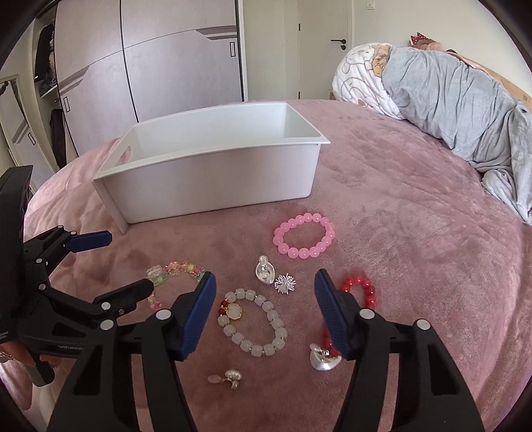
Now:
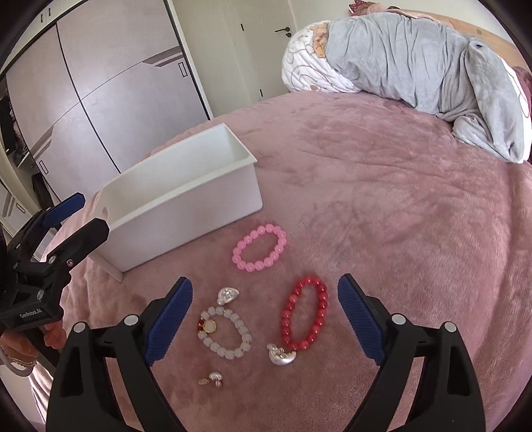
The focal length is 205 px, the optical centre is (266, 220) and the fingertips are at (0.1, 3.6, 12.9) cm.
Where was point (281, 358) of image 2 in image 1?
[323, 362]
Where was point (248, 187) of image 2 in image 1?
[305, 169]
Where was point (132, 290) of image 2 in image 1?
[135, 245]
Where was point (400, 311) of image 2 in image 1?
[438, 326]
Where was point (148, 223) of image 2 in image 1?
[176, 174]
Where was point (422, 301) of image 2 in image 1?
[456, 321]
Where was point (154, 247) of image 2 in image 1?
[178, 204]
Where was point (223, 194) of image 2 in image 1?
[275, 167]
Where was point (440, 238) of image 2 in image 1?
[470, 269]
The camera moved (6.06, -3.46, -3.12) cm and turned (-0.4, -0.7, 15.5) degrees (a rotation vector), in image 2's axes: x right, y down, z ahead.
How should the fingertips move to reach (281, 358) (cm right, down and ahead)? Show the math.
In image 1: (323, 362)
Lens distortion: too large to triangulate
Depth by eye ≈ 15.7 cm
Right of the camera ≈ 1.4 cm
Down from the camera ≈ 12.6 cm
From the fingertips = (right, down, depth) - fingertips = (1.4, 12.6, 15.7) - (0.1, 3.6, 12.9) = (1.3, 9.0, 2.8) cm
Is that point where the fingertips would close? no
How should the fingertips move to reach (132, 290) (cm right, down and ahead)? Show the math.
In image 1: (135, 245)
Lens distortion: too large to triangulate
Depth by eye ≈ 26.0 cm
Right of the camera ≈ -21.1 cm
Down from the camera ≈ 11.0 cm
From the fingertips = (right, down, depth) - fingertips = (-21.1, 11.0, 26.0) - (0.1, 3.6, 12.9) = (-21.2, 7.4, 13.1) cm
Is that point where the fingertips would close? no
